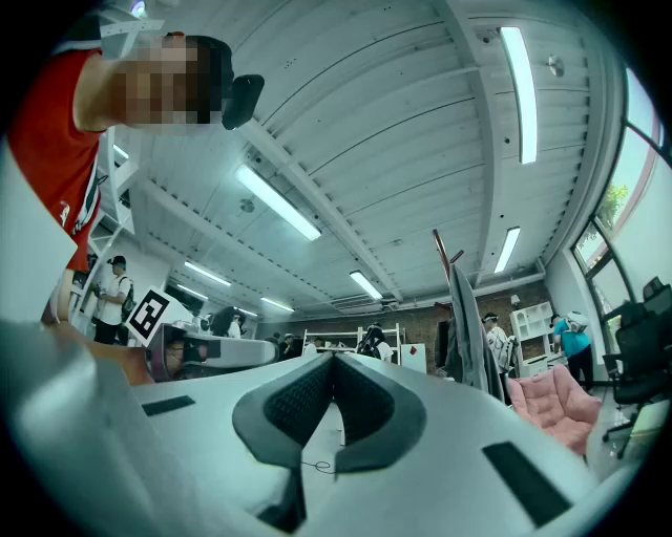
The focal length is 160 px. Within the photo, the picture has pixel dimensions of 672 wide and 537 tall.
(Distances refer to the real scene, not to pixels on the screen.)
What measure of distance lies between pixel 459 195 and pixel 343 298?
389.6 cm

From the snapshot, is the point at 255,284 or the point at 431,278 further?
the point at 255,284

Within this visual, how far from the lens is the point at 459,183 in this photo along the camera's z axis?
1652mm

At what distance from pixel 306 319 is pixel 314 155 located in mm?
5075

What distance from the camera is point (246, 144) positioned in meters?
1.498

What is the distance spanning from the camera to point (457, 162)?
1440 millimetres

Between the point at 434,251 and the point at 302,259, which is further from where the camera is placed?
the point at 302,259

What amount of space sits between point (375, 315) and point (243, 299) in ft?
15.163

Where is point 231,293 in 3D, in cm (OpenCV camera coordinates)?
(-368.0, 92.8, 490.4)

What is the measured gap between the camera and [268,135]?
54.53 inches

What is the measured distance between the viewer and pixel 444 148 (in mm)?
1351

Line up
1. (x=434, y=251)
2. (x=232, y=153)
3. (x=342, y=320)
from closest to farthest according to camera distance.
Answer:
1. (x=232, y=153)
2. (x=434, y=251)
3. (x=342, y=320)

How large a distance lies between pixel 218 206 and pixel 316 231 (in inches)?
74.14

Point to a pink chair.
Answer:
(545, 404)

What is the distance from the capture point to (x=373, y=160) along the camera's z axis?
1637 millimetres

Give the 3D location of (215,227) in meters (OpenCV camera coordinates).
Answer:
(-2.454, -0.802, 2.707)

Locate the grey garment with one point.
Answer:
(467, 326)

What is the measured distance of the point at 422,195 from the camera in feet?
6.305

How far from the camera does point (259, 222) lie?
102.72 inches
